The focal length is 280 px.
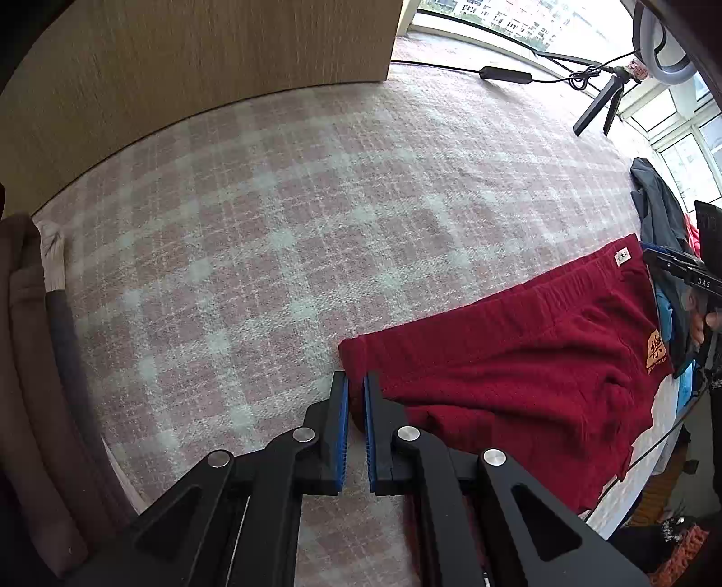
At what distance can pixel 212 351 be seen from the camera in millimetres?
125

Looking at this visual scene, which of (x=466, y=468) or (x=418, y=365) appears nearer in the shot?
(x=466, y=468)

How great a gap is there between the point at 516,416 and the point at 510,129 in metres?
0.258

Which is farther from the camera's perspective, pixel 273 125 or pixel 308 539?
pixel 273 125

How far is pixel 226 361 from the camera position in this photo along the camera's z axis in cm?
12.6

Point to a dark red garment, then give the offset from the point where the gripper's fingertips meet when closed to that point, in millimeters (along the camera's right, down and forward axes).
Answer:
(519,375), offset (97, 7, 12)

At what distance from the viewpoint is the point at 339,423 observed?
83mm

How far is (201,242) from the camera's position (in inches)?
5.25

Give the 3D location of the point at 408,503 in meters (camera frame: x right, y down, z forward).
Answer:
(0.029, 0.113, 0.127)

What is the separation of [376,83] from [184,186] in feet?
0.577

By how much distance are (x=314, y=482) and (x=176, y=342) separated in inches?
4.14

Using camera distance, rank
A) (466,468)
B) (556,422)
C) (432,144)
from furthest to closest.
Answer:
(432,144) → (556,422) → (466,468)

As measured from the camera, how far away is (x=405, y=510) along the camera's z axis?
0.413 feet

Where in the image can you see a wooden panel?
[180,68]

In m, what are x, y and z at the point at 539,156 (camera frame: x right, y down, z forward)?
(0.184, -0.151, 0.207)

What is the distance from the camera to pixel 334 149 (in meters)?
0.160

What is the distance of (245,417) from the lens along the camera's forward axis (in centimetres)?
12.2

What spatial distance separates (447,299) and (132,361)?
0.184 meters

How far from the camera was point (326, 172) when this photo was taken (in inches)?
6.11
